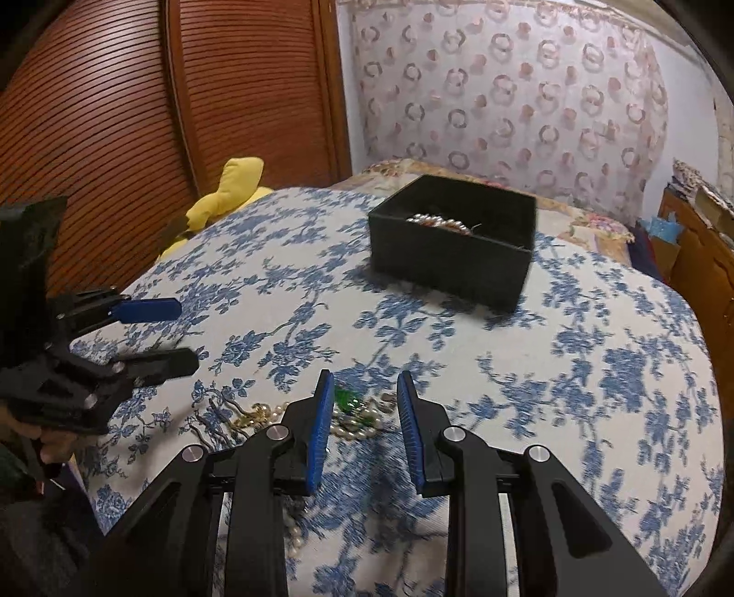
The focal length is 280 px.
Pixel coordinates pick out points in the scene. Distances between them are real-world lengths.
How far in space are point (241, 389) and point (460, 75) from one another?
2.15m

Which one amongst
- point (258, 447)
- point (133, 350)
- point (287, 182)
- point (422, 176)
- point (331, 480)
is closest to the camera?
point (258, 447)

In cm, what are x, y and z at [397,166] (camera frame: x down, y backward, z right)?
(-70.5, -125.6, 15.4)

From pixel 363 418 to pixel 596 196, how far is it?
2.17 m

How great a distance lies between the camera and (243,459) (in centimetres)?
6.4

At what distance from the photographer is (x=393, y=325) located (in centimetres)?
20.4

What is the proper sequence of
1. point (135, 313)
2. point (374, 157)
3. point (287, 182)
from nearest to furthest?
point (135, 313) < point (287, 182) < point (374, 157)

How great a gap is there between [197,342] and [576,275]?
1.192ft

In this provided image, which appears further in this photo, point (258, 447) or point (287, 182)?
point (287, 182)

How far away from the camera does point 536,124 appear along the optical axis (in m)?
1.31

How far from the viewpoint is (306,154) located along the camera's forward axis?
1.09 m

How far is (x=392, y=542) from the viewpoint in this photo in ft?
0.33

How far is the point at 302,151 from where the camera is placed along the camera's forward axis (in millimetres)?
1067

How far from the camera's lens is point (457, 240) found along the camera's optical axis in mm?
186

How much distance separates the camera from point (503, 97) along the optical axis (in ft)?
4.29

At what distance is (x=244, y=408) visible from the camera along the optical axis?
16.2cm

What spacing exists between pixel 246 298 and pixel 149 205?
73.0cm

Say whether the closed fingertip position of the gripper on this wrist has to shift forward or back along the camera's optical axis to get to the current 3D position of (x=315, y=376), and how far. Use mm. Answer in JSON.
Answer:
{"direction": "forward", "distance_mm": 48}

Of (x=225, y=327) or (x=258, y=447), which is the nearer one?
(x=258, y=447)

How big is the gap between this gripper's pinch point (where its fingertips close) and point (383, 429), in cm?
3.5

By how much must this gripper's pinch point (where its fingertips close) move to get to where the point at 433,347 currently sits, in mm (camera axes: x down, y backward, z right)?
(-11, -56, 45)

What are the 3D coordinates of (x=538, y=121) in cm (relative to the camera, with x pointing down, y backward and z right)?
(-124.1, -129.2, 113.8)

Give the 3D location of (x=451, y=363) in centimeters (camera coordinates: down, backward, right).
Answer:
(3.5, -17.5, 5.5)

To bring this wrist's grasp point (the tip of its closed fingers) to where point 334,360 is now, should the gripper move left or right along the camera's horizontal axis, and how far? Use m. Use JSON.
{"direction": "left", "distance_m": 0.022}

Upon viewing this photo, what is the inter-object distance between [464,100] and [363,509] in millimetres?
2150

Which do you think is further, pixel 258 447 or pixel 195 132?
pixel 195 132

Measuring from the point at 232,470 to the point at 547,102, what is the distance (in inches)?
84.45
